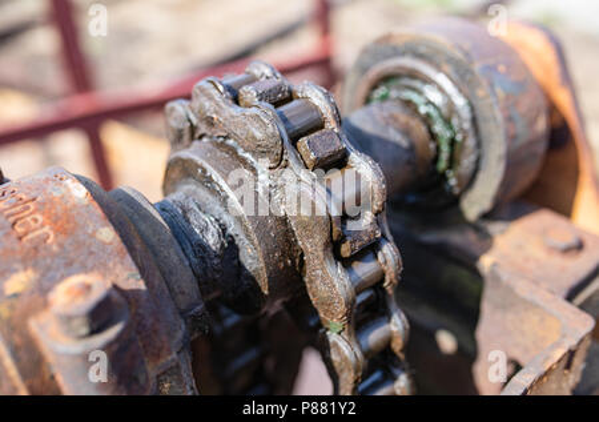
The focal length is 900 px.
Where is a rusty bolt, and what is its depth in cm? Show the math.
Pixel: (83, 304)
Edge pixels: (55, 317), (113, 290)
Span in pixels = √((113 − 55)² + (317 − 290)²) = 64 px
Actual span ≈ 3.0 cm
Depth = focal length × actual span ÷ span in pixels = 900 × 3.0 ÷ 64 = 42.2 cm
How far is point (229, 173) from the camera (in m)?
0.530
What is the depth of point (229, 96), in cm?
54.5
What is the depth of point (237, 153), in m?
0.538
